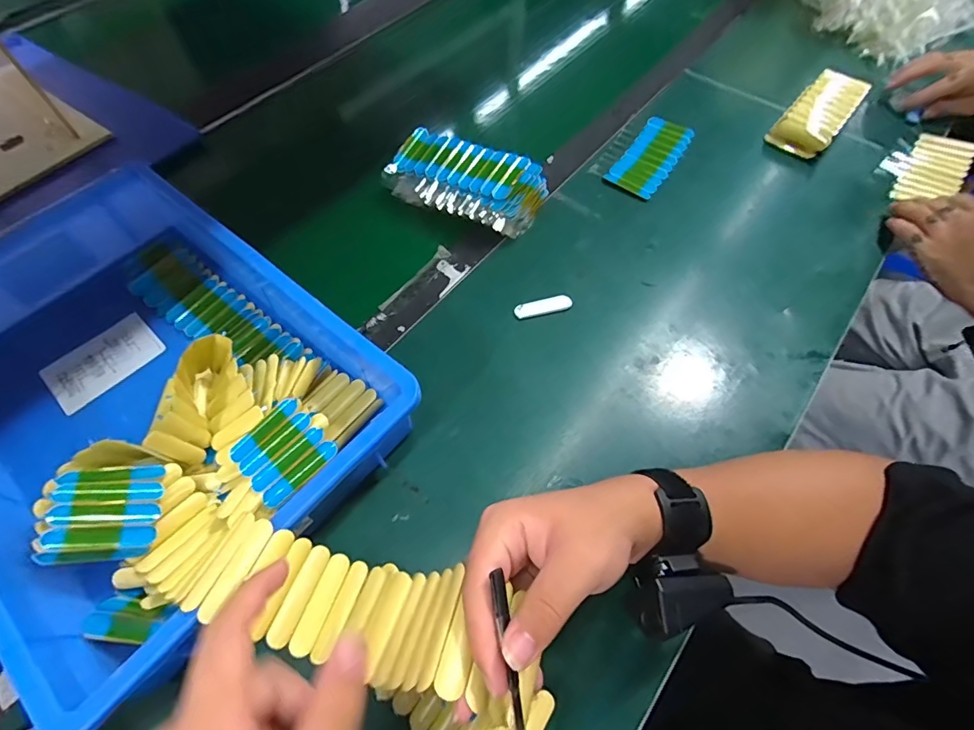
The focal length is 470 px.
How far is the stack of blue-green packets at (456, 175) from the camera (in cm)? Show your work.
Edge pixels: (396, 154), (542, 205)
Actual span ≈ 18.2 cm
Apparent span = √((542 − 396)² + (205 − 154)²) = 155 px
Depth = focal length × actual span ÷ apparent span = 470 × 18.2 ÷ 155 = 55.2 cm
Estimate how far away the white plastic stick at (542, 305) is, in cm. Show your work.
Edge pixels: (513, 313), (572, 301)
Actual span ≈ 6.3 cm
Apparent span = √((572 − 513)² + (313 − 301)²) = 60 px
Depth = focal length × actual span ÷ apparent span = 470 × 6.3 ÷ 60 = 49.4 cm
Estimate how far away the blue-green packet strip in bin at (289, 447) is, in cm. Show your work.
Edge pixels: (243, 476), (311, 413)
Actual span ≈ 7.1 cm
Apparent span = √((311 − 243)² + (476 − 413)²) = 93 px
Depth = focal length × actual span ÷ apparent span = 470 × 7.1 ÷ 93 = 35.9 cm
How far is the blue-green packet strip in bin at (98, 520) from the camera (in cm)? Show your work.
Edge pixels: (32, 558), (181, 469)
Actual span ≈ 12.3 cm
Apparent span = √((181 − 32)² + (558 − 469)²) = 174 px
Depth = focal length × actual span ÷ apparent span = 470 × 12.3 ÷ 174 = 33.2 cm
